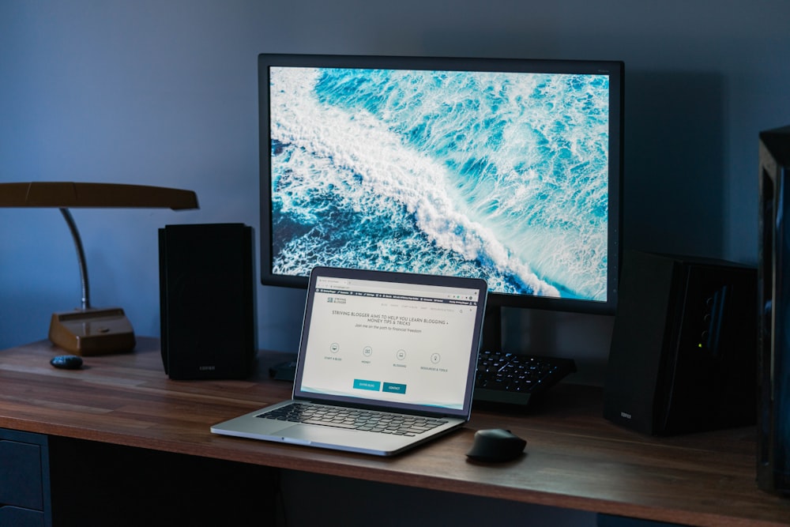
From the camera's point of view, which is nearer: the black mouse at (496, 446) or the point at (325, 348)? the black mouse at (496, 446)
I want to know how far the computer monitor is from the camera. 2.00 meters
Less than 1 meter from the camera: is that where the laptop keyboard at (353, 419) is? no
